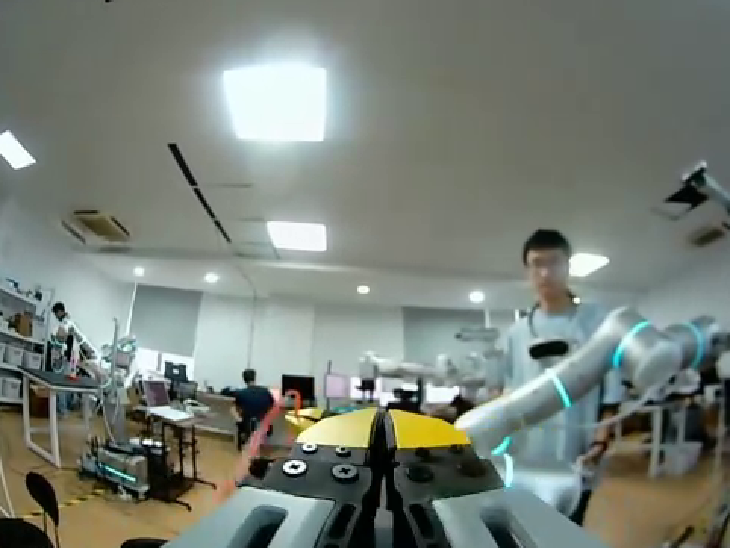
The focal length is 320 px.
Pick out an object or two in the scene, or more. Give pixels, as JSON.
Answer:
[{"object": "red strand", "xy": [255, 442]}]

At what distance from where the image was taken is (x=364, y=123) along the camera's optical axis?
73.65 inches

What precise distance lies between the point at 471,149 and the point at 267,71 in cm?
142.4

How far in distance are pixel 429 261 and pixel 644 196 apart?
2.669 m

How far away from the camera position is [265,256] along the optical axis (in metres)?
4.006

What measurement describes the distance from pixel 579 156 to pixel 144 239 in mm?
4837

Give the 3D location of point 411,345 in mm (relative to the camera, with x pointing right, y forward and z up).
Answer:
(776, 5334, -1227)

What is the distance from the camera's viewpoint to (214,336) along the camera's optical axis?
5214 mm

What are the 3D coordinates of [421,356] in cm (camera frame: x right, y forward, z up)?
(95.2, 527.3, -140.6)

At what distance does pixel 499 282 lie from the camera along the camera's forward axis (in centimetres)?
443.2

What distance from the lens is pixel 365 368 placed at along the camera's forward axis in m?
2.233

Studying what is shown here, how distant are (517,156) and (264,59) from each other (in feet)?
5.879

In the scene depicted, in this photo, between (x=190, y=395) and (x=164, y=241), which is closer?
(x=164, y=241)

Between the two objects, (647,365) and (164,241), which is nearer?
(647,365)

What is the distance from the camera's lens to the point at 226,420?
14.367ft

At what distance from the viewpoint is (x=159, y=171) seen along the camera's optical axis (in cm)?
225.0

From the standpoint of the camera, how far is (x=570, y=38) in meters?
1.024

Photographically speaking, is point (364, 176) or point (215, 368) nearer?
point (364, 176)
